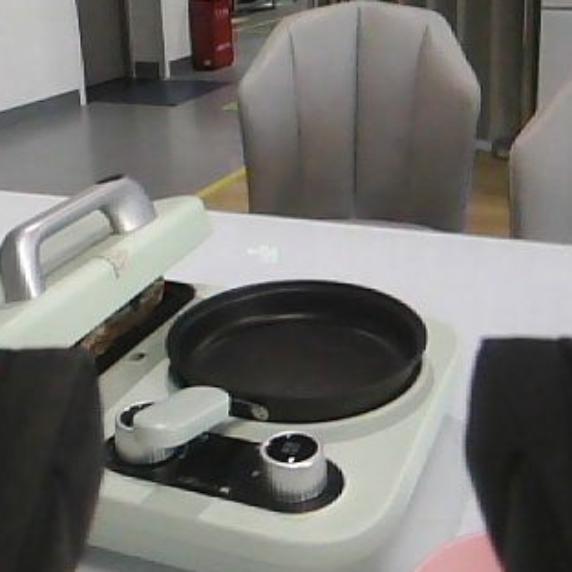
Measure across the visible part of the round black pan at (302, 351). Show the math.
Real span: about 15.6 cm
Edge pixels: (169, 351), (423, 351)
Apparent span = 423 - 169 = 254 px
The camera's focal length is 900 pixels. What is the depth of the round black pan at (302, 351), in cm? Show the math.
Distance = focal length * real span / apparent span = 900 * 15.6 / 254 = 55.3 cm
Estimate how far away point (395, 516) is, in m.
0.434
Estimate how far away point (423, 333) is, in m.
0.556
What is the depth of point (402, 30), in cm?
185.8
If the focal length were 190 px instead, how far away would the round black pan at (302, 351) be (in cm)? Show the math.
Distance = focal length * real span / apparent span = 190 * 15.6 / 254 = 11.7 cm
